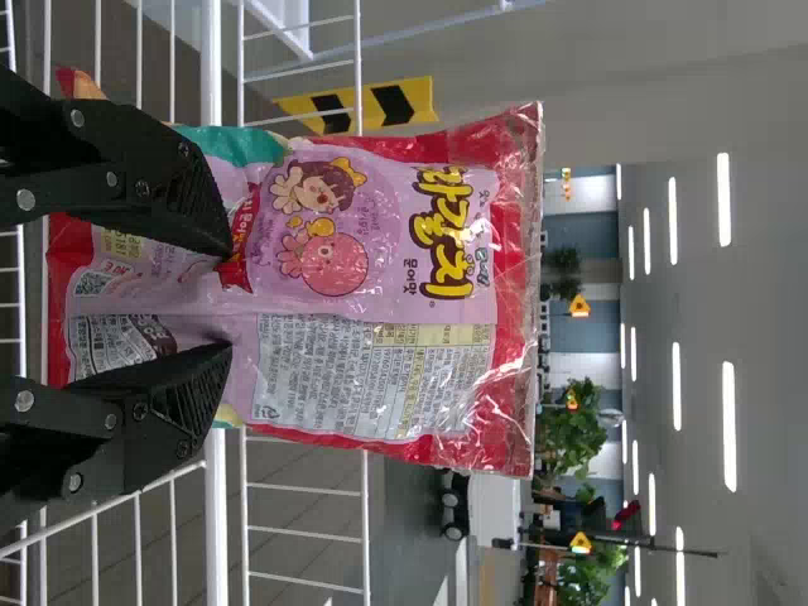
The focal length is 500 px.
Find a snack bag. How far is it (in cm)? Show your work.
Position in the image: (365, 303)
Opposite edges: (50, 274), (538, 290)
Apparent size = sqrt((538 - 50)^2 + (290 - 274)^2) = 488 px
Physical size: about 20.4 cm
Depth = focal length * physical size / apparent size = 500 * 20.4 / 488 = 20.9 cm
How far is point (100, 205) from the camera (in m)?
0.119
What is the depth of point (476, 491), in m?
4.264
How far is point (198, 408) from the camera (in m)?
0.153
